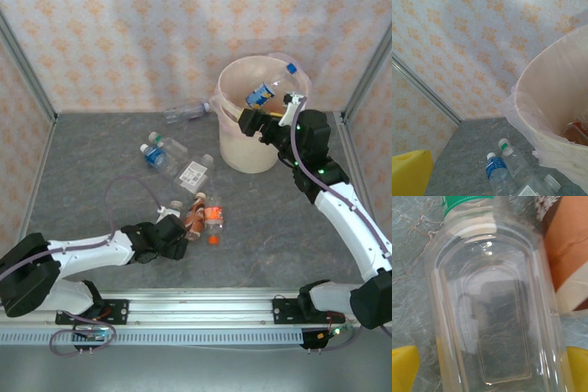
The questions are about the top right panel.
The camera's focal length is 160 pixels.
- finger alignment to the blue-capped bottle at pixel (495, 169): left 0.047 meters / down 0.324 meters
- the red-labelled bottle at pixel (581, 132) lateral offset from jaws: right 0.141 meters
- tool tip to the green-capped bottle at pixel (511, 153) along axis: 0.302 meters
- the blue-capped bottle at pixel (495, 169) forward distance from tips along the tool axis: 0.257 meters
